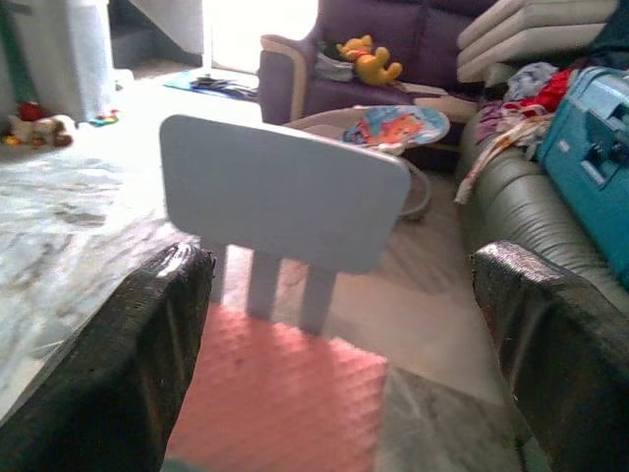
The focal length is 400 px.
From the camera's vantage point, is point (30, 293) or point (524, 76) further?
point (524, 76)

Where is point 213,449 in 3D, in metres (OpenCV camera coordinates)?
(-0.120, 0.255, 0.469)

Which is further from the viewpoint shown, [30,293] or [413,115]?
[413,115]

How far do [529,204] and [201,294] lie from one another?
1.03m

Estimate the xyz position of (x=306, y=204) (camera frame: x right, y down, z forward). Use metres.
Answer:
(-0.014, -0.038, 0.557)

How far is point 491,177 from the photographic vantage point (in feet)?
3.86

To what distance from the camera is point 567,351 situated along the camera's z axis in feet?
0.23

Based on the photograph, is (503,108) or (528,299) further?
(503,108)

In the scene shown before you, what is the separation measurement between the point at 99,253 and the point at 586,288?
1.34 m

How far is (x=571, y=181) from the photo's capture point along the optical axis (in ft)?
3.01

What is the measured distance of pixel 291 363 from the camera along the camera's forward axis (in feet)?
1.88

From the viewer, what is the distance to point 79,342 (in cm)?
6.3

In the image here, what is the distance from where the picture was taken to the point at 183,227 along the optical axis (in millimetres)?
613

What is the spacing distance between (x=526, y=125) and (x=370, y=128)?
62.8 centimetres

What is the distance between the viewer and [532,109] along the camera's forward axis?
4.061ft

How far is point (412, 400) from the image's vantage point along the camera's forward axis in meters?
0.96

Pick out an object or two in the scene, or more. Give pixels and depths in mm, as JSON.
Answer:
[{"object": "pillow", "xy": [286, 403], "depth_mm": 521}]

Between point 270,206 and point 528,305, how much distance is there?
0.50 meters
